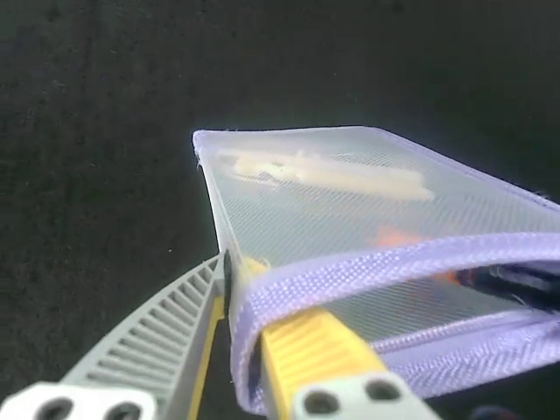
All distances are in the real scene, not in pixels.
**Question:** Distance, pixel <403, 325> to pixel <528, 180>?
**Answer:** Approx. 22.3 centimetres.

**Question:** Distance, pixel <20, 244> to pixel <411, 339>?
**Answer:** Approx. 24.7 centimetres.

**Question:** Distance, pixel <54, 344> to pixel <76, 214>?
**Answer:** Approx. 8.8 centimetres.

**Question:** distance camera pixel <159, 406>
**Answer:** Approx. 7.3 centimetres.

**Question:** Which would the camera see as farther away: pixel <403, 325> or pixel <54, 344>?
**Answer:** Pixel <54, 344>.

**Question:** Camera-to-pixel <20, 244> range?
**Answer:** Approx. 26.3 centimetres.

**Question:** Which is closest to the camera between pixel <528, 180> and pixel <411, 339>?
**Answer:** Pixel <411, 339>.

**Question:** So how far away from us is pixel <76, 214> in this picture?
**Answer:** Approx. 26.6 centimetres.

